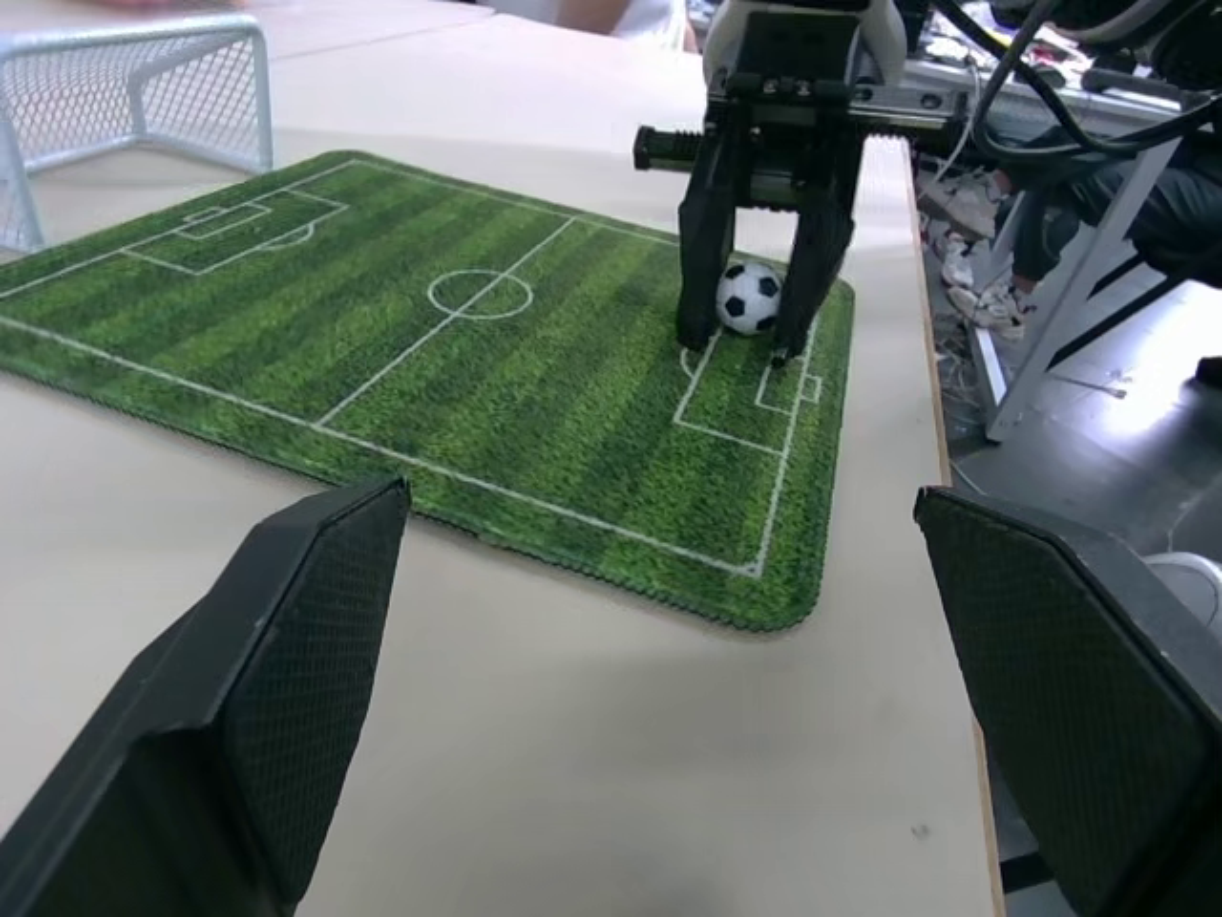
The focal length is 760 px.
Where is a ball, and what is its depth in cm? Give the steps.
Pixel: (749, 298)
Opposite edges: (748, 260), (748, 335)
Apparent size = 335 - 260 = 75 px
Real size ≈ 2.5 cm
Depth = focal length * real size / apparent size = 760 * 2.5 / 75 = 25.3 cm
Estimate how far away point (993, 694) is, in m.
0.084
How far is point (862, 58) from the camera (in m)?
0.236
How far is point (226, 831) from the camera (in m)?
0.061
